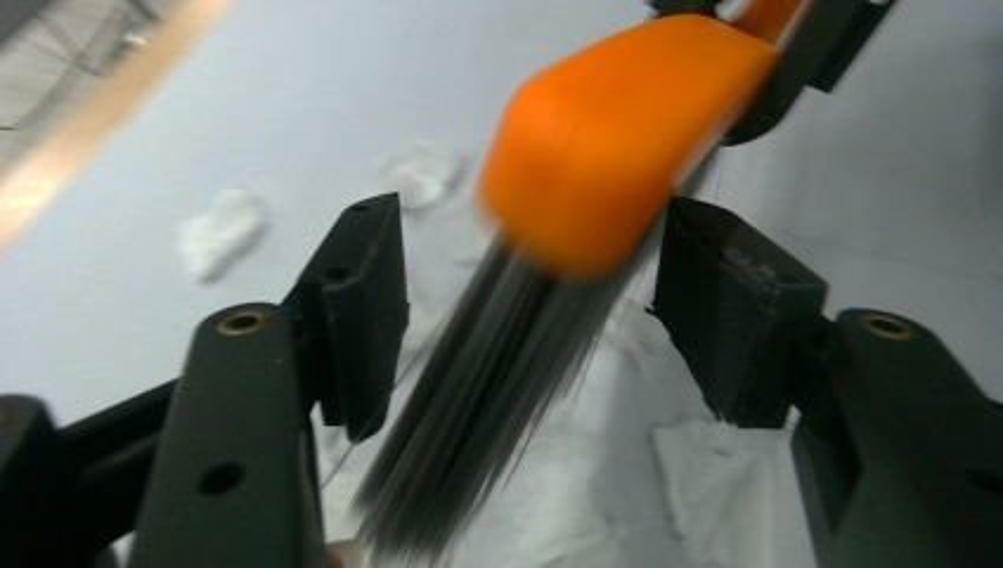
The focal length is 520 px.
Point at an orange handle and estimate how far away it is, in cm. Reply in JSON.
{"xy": [613, 121], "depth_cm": 8.4}
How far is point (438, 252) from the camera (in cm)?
24.2
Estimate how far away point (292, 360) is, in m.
0.070
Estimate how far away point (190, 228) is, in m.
0.280
